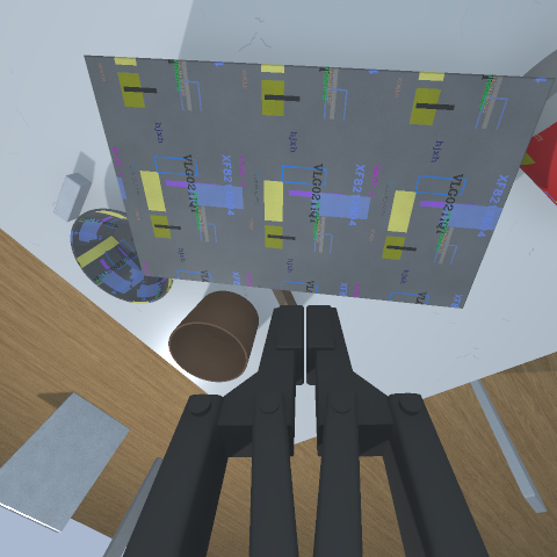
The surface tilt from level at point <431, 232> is 0 degrees.
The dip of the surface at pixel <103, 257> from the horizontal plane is 50 degrees.
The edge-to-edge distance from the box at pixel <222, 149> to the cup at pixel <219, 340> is 7 centimeters.
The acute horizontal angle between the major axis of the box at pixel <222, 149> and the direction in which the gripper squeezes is 3 degrees.
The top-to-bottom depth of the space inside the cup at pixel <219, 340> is 6 centimeters.
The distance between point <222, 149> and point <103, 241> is 22 centimeters.
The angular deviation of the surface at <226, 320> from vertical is 3 degrees.
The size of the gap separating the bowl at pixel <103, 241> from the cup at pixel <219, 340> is 3 centimeters.
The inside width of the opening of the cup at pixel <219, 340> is 8 centimeters.
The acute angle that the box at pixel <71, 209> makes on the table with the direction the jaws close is 50 degrees.
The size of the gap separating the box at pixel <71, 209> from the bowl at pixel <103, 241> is 3 centimeters.
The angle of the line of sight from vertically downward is 32 degrees.
